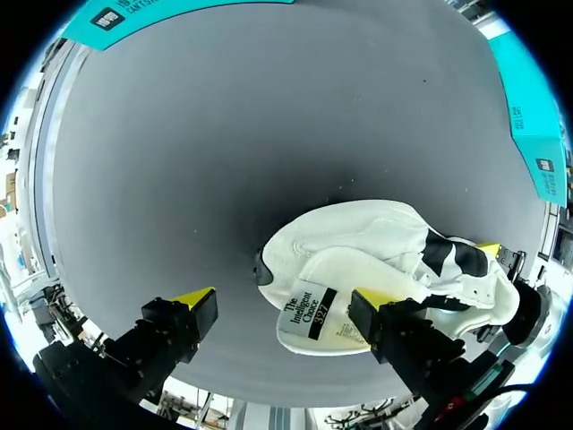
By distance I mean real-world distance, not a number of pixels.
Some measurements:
**How far is the spot at column 337, row 125 away from the spot at column 254, row 260?**
141 millimeters.

**Estimate depth: the spot at column 351, row 371.**
218 millimeters.

**Work out whether the spot at column 337, row 125 or the spot at column 160, row 293 is the more distant one.**
The spot at column 160, row 293.

**How much further away from here is the spot at column 254, row 260 than the spot at column 364, row 202?**
31 millimeters.

**How far does the spot at column 141, row 249 lie from the point of view of this shot?**
177 millimeters.

**How far off is the spot at column 329, row 231 from whoever took this picture?**
133 millimeters.

**Calculate the distance from the spot at column 364, row 202 to the spot at column 351, row 371.**
272 millimeters.

